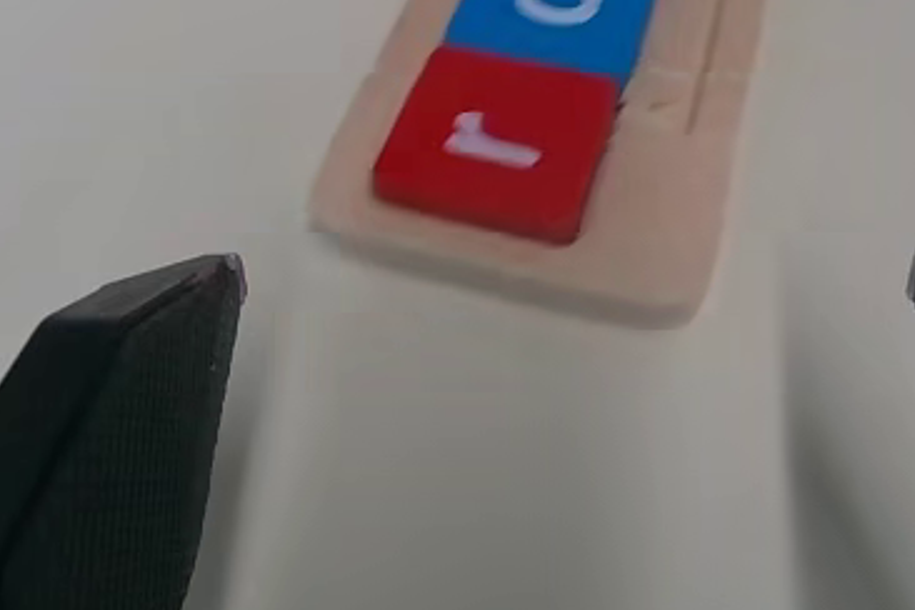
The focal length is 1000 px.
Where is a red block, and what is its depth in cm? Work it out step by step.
Location: (496, 141)
Endpoints: (398, 117), (595, 164)
Apparent size = √((595 − 398)² + (164 − 117)²) = 203 px
Real size ≈ 3.2 cm
Distance from the camera = focal length × real size ÷ apparent size = 1000 × 3.2 ÷ 203 = 15.8 cm
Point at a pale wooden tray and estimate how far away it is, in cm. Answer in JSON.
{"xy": [641, 261], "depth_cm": 15.3}
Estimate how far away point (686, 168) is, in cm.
16.4
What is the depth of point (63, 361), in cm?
7.3
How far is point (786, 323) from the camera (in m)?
0.153
